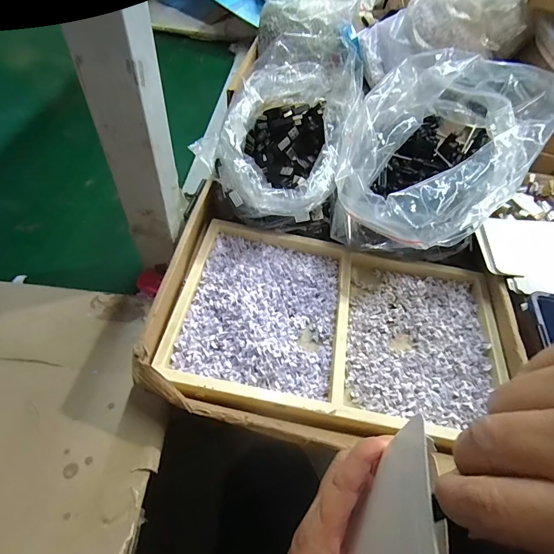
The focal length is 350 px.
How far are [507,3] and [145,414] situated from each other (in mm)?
706

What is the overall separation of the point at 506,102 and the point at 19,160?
2.094ft

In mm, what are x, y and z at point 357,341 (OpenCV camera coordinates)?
(82, 65, 352)

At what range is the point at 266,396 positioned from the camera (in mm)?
299

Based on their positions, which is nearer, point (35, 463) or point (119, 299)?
point (35, 463)

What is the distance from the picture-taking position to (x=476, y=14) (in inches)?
20.11

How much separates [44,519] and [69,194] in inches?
14.73

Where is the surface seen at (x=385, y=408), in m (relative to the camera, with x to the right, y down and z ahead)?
(0.098, 0.119, 0.313)

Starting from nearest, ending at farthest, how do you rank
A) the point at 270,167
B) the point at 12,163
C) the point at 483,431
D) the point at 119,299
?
the point at 483,431
the point at 119,299
the point at 270,167
the point at 12,163

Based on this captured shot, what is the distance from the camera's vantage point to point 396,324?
1.211 feet

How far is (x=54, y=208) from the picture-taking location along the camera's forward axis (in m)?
0.458

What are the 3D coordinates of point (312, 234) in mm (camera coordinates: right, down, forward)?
(42, -49, 409)

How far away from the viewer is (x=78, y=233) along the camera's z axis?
42.6 centimetres

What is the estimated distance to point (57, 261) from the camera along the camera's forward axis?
394mm

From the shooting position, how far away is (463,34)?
52.9cm

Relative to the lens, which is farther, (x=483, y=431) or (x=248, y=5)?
(x=248, y=5)

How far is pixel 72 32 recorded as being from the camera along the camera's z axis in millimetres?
208

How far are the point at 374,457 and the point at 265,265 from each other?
0.216m

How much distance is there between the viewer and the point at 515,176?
0.351m

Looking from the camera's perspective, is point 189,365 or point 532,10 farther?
point 532,10

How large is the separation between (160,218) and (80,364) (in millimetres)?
156

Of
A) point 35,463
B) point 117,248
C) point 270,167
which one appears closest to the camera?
point 35,463

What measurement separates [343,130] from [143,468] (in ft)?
1.233
